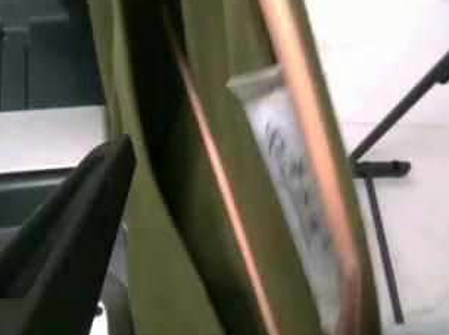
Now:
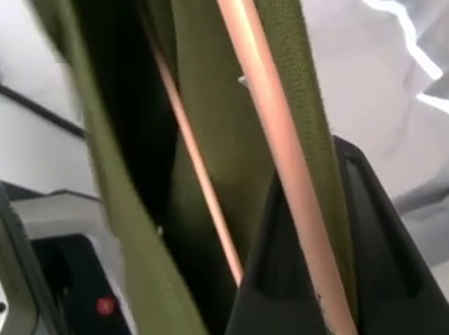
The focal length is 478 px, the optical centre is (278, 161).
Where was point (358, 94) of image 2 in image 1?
out of view
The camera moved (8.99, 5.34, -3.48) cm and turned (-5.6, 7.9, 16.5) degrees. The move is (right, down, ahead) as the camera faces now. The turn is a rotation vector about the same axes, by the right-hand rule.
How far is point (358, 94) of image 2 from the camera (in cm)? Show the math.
Match in image 1: out of view, so can't triangulate
Depth by eye ≈ 144.8 cm
